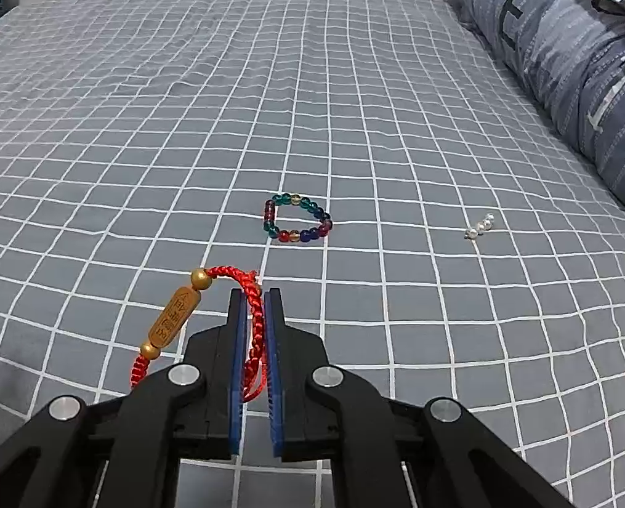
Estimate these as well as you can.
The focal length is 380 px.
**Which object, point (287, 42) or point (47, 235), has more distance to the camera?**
point (287, 42)

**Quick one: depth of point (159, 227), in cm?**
32.8 cm

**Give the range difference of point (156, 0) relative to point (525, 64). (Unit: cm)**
17.2 cm

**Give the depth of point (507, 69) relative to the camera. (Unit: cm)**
72.1 cm

